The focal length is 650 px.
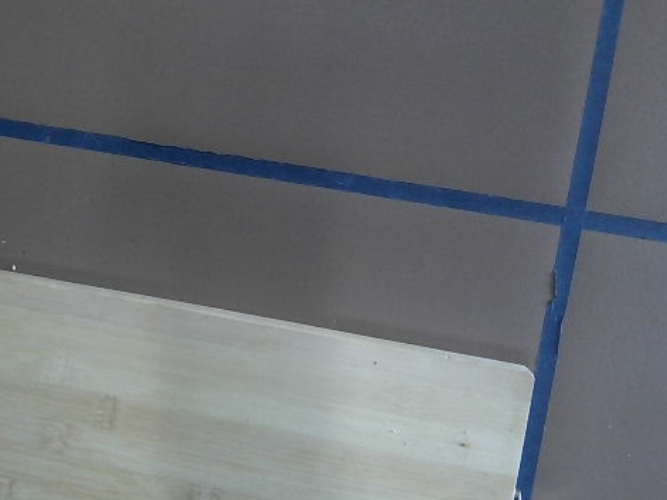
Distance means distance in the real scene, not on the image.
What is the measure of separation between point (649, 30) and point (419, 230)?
15.7 cm

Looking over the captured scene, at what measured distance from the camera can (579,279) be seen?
353 mm

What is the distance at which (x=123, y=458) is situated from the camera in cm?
35.5

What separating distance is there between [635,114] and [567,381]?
145 mm

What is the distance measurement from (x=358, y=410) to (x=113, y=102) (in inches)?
8.42

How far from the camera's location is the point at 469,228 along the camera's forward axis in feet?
1.16

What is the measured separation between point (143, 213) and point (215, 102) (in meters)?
0.07

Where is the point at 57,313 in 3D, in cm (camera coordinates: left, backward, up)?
(15.1, -35.3, -3.5)

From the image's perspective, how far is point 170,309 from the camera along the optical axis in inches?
13.82

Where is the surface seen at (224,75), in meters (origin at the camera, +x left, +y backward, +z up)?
(0.060, -0.352, 0.095)

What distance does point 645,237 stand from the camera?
0.35m

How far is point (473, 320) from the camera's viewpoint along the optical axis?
35.6 centimetres

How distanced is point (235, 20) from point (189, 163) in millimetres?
82

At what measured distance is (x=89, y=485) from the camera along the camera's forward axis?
1.170 feet

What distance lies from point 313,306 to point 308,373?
0.117ft

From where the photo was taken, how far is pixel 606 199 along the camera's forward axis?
349 millimetres

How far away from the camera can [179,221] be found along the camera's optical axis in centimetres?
35.8

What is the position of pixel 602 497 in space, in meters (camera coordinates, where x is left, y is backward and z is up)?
(-0.142, -0.360, -0.131)
